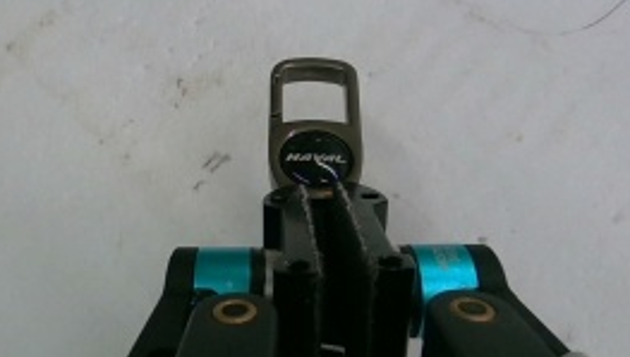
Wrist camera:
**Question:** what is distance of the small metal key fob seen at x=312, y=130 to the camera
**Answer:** The small metal key fob seen at x=312, y=130 sits about 13.7 centimeters away.

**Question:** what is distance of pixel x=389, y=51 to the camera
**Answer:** 18.1 centimeters from the camera.

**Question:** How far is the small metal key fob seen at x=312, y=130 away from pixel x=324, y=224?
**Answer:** Estimated: 3.2 centimeters.

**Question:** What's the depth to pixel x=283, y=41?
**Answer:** 18.5 centimeters.

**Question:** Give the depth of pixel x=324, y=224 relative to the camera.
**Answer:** Roughly 11.4 centimeters from the viewpoint.

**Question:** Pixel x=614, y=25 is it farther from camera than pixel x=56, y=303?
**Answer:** Yes.

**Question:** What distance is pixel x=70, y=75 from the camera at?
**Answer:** 18.3 centimeters, roughly.

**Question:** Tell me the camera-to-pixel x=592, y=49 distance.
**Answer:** Depth: 17.8 centimeters.

